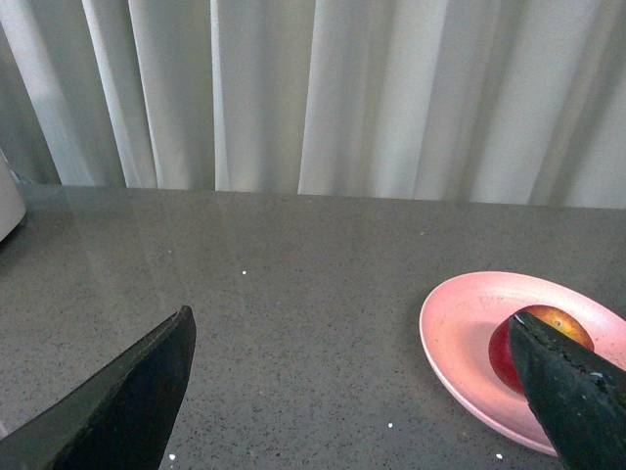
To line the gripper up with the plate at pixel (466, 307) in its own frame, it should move 7 inches right and 9 inches down.
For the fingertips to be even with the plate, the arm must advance 11 inches.
